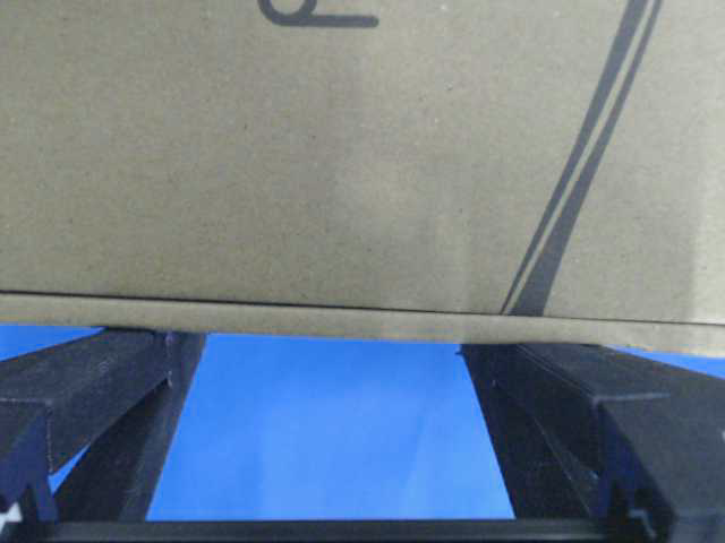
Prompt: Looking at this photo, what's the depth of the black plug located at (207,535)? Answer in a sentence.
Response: I don't see the black plug anywhere in the frame.

Prompt: How far into the scene is pixel (156,113), counting from the camera? Answer in a sentence.
Response: I'd say 12.5 centimetres.

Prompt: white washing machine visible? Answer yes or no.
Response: no

Prompt: Camera distance of the box located at (341,147)? Tell me briefly.
Response: Depth: 12.6 centimetres.

